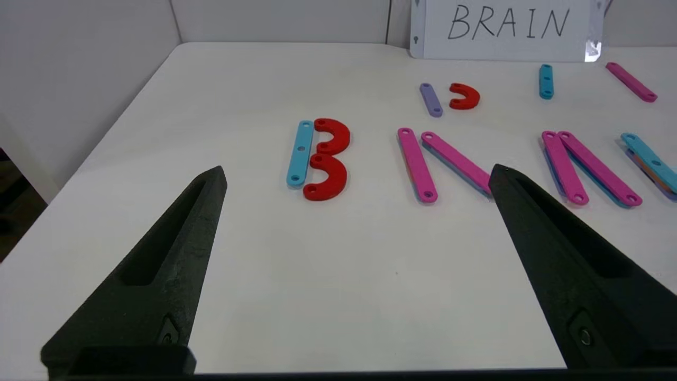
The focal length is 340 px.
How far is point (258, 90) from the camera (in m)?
0.529
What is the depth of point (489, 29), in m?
0.579
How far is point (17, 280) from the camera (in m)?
0.295
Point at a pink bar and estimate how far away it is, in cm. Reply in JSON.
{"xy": [628, 197], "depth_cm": 35.3}
